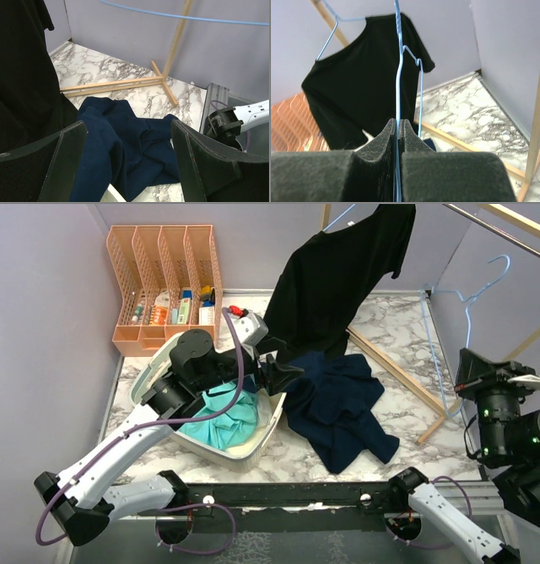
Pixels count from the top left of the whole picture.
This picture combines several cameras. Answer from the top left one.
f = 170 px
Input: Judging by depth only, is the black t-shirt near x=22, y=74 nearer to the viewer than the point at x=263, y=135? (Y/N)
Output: Y
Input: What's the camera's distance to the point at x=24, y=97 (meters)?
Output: 0.420 meters
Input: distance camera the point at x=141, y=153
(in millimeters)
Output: 468 millimeters
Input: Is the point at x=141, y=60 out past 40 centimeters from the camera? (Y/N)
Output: Y
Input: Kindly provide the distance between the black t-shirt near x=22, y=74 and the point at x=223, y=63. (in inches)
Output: 27.6 inches
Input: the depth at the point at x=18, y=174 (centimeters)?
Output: 6.3 centimeters
